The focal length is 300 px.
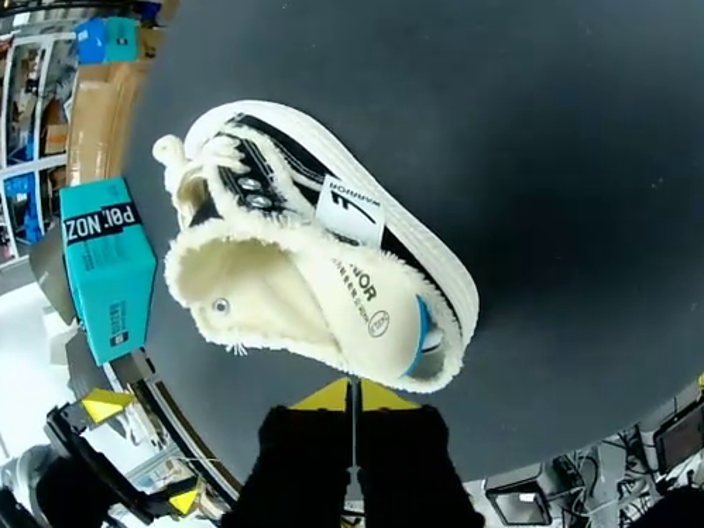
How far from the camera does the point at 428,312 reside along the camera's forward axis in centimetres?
13.0

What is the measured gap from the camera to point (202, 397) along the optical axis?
1.479 ft

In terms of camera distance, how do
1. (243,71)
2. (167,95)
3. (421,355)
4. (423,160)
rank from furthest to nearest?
(167,95)
(243,71)
(423,160)
(421,355)

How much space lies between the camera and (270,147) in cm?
16.2

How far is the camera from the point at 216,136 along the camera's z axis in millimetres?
168

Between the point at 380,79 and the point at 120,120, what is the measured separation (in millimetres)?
813

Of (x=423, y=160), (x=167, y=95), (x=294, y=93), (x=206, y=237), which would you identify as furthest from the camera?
(x=167, y=95)

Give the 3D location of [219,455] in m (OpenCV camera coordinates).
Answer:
(-0.305, 0.442, 0.531)

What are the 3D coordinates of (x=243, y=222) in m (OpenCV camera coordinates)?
(-0.042, -0.016, 0.110)

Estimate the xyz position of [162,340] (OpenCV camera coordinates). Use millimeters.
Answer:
(-376, 153, 489)

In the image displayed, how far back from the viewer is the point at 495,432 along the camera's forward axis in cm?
18.0

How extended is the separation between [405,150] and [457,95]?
0.047 meters

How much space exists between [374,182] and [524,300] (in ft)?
0.380

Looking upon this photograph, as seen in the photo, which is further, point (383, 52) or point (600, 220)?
point (383, 52)

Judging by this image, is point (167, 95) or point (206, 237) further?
point (167, 95)

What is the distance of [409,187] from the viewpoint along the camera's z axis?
172 millimetres

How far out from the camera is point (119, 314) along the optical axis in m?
0.411

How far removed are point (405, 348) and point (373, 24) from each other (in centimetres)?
20.0

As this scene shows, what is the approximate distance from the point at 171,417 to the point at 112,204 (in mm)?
1051

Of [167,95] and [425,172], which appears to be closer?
[425,172]

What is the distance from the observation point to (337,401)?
0.286 feet

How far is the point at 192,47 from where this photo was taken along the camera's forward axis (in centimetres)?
25.0

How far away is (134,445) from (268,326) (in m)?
3.086
